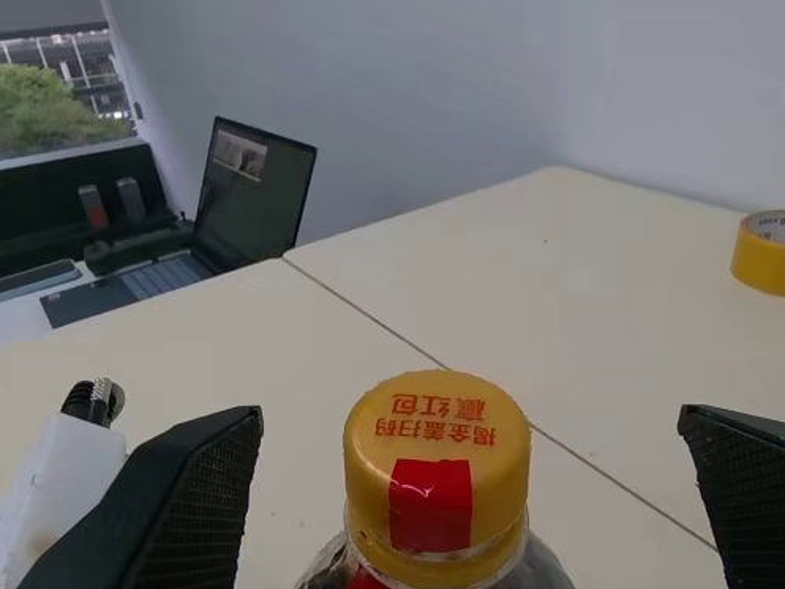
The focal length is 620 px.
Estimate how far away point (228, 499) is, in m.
0.09
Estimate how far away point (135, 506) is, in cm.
6.6
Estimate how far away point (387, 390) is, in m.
0.09
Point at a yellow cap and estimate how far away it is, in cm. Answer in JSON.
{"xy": [438, 441], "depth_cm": 8.0}
